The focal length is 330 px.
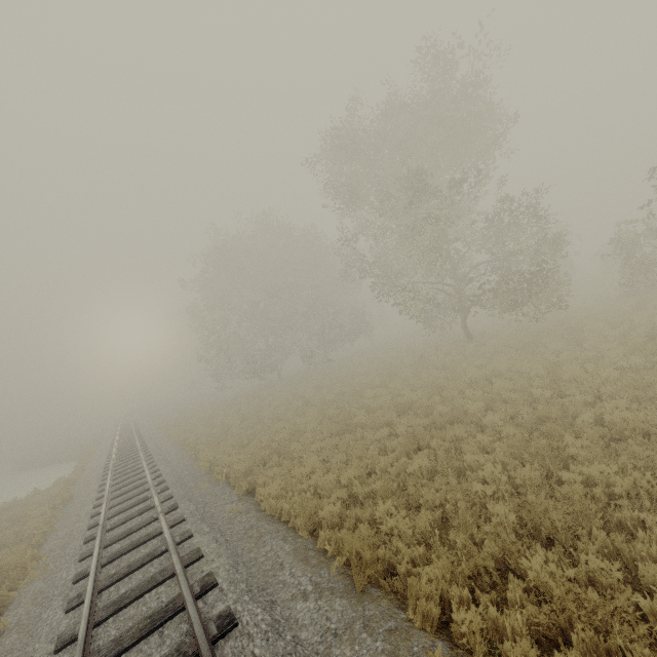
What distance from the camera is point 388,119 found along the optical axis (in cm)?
1977

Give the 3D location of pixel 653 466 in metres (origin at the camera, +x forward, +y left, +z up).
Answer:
(5.73, -5.67, -2.41)

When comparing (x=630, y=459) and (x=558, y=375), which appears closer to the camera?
(x=630, y=459)

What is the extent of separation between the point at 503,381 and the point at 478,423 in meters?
2.93

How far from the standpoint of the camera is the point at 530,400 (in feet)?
32.0

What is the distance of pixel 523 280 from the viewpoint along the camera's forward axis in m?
16.7

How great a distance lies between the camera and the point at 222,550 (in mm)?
6930

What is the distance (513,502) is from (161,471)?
14380mm

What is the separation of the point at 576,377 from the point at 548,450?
15.8ft

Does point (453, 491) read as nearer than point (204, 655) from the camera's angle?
No

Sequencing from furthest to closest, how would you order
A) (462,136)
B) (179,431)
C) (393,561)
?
(179,431) → (462,136) → (393,561)

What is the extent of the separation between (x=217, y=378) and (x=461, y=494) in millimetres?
32322

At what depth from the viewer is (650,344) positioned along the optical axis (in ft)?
34.0

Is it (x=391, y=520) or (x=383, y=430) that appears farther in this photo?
(x=383, y=430)

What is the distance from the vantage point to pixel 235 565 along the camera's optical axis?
249 inches

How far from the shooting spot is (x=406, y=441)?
936 cm

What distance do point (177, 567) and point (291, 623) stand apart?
9.70ft

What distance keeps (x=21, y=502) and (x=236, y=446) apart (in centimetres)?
1454

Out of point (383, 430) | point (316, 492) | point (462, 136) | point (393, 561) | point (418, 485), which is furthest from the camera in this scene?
point (462, 136)

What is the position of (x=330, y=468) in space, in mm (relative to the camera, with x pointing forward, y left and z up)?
(10336, -48, -4409)

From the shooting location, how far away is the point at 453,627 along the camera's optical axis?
4.18m

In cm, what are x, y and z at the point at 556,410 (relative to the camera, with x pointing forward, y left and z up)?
(805, -560, -200)
